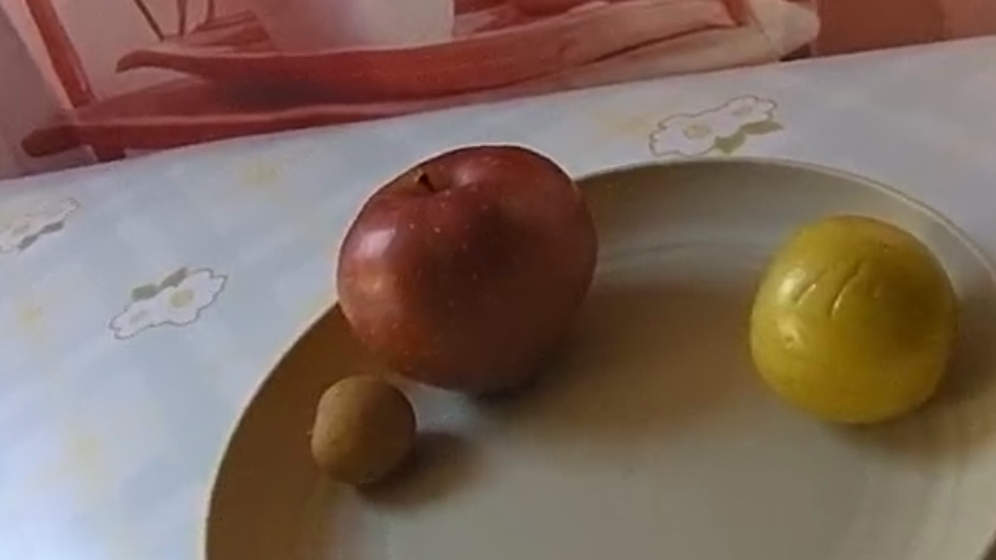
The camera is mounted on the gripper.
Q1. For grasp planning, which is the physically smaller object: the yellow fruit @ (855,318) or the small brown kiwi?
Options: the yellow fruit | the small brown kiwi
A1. the small brown kiwi

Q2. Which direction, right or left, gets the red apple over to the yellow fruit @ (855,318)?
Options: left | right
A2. right

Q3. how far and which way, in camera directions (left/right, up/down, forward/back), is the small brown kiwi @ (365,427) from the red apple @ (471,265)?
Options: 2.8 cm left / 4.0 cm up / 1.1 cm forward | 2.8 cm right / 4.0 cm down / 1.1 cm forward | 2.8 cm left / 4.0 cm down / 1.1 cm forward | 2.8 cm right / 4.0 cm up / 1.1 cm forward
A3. 2.8 cm left / 4.0 cm down / 1.1 cm forward

